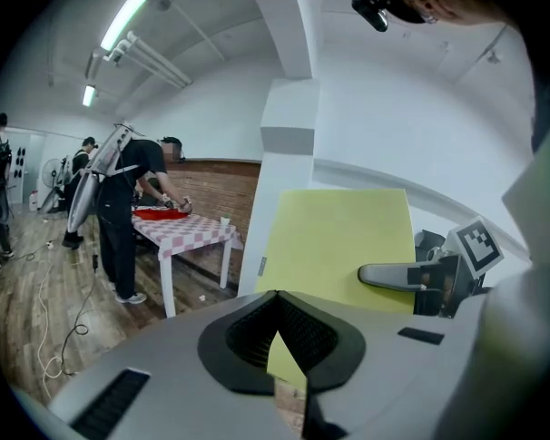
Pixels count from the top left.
### Please compute the straight-line distance between the folder at (340, 248) and the point at (227, 177). In cm, please. Roughly is fine. Digits only.
147

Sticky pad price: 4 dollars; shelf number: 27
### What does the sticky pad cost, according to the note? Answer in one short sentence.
The sticky pad costs 4 dollars.

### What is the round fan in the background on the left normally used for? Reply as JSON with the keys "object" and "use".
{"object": "fan", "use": "moving air to cool a room"}

### Report the depth value at the point at (385, 292). In cm, please. Roughly is fine. Digits only.
14

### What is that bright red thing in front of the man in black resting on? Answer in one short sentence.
The red thing is on the table with the pink and white checkered cloth.

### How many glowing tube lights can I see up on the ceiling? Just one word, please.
Two

### Is the point at (227, 177) or the folder at (340, 248) the nearer one?
folder at (340, 248)

